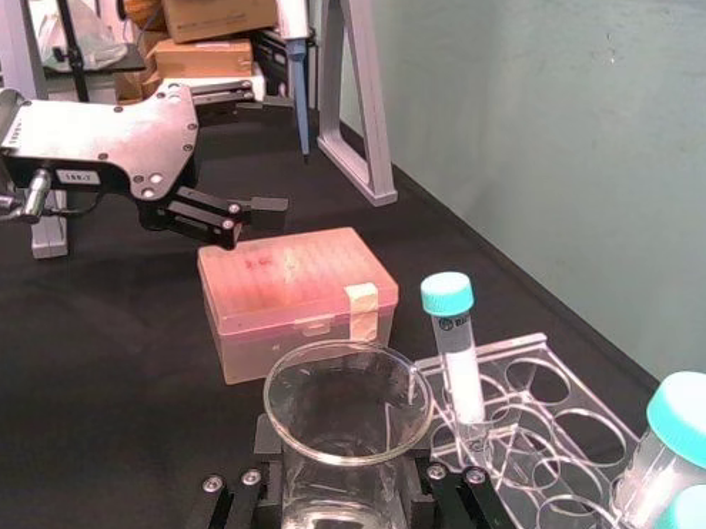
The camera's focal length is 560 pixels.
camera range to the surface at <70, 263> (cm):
43.8
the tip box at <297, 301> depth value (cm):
34.0
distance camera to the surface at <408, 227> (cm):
53.0
